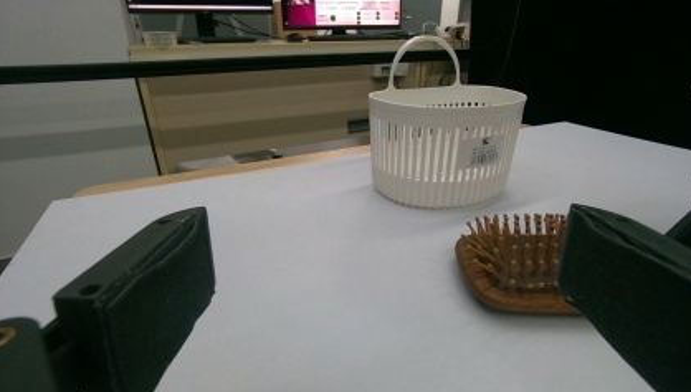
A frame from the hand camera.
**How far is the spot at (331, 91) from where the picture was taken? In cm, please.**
~155.2 centimetres.

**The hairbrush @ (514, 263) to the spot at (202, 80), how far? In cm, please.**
~134.9 centimetres.

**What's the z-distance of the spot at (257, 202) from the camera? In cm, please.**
~37.5 centimetres.

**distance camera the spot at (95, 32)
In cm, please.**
~112.4 centimetres.

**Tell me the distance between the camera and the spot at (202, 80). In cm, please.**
~132.0 centimetres.

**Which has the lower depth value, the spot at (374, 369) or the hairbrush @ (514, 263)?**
The spot at (374, 369).

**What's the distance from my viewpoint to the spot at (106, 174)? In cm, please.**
~128.2 centimetres.

